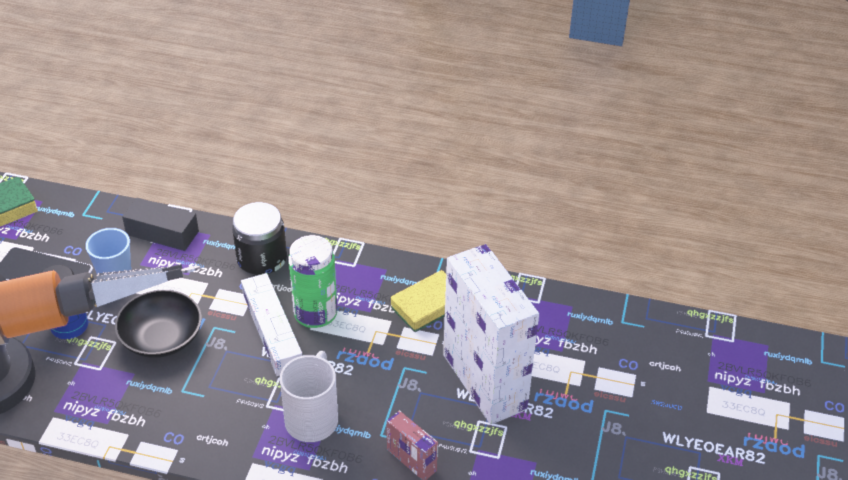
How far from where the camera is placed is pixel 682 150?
346.9cm

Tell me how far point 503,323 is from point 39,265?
84.1 centimetres

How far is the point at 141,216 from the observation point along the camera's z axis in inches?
81.94

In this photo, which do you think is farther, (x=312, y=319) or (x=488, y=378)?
(x=312, y=319)

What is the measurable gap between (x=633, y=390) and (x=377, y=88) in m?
1.947

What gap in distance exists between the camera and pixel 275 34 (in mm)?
3836

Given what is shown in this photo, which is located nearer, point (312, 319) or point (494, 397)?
point (494, 397)

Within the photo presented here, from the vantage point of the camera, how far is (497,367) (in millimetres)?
1743

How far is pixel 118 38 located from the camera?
380.9 centimetres

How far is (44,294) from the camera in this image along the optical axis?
150.4 centimetres

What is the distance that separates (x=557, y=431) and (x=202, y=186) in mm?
1760

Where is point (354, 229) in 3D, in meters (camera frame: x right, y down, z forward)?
(-0.184, -0.028, 3.225)

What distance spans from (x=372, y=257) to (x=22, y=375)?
598 mm

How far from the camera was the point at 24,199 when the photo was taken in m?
2.125

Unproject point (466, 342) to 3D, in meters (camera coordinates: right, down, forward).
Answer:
(0.063, 0.153, 1.817)

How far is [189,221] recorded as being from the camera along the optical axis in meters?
2.074

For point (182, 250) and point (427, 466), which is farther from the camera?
point (182, 250)
